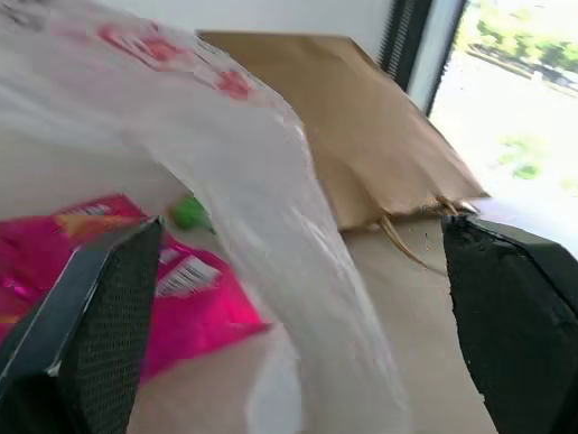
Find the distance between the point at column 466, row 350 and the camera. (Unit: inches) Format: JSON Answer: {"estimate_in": 3.7}
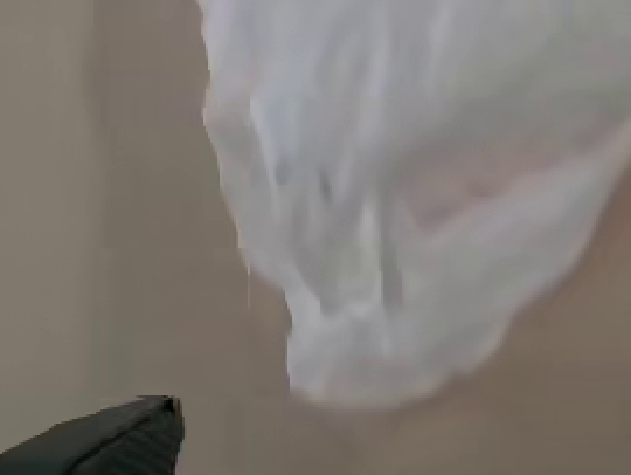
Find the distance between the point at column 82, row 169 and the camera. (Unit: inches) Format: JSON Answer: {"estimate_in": 7.2}
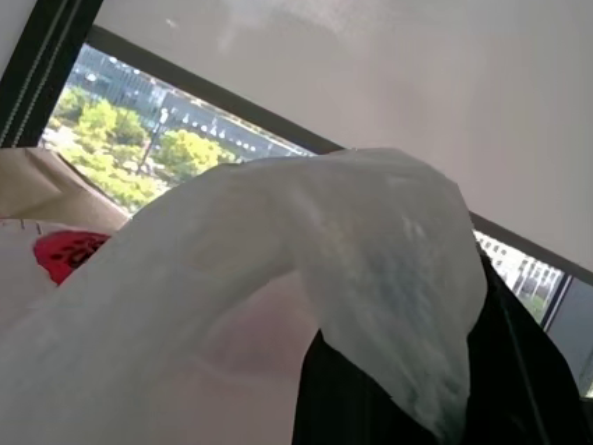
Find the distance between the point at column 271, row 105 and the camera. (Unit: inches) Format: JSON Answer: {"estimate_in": 35.6}
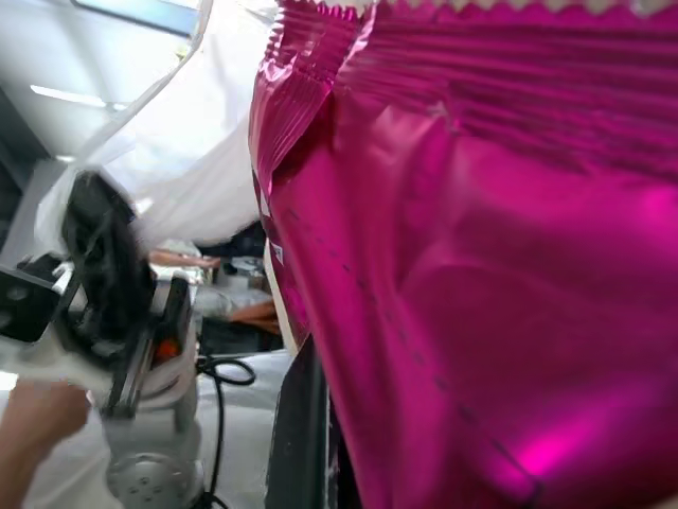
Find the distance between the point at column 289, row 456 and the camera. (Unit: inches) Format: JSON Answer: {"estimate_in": 2.4}
